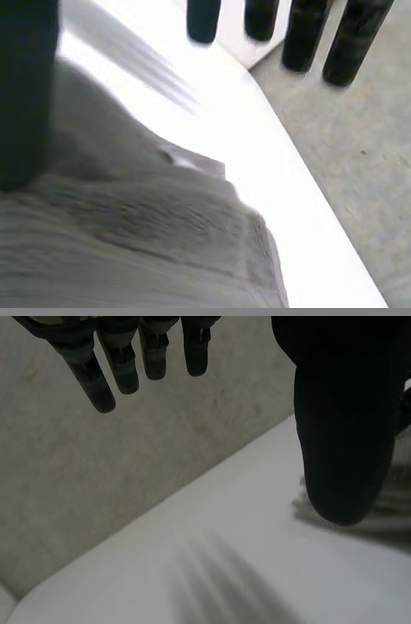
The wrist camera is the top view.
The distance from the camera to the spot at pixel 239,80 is 73.1 centimeters.
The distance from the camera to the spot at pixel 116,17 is 40.6 centimeters.
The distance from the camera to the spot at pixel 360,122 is 68.2 centimeters.
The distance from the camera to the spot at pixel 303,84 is 80.0 centimeters.
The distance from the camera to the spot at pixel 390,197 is 60.0 centimeters.
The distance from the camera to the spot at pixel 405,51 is 67.7 centimeters.
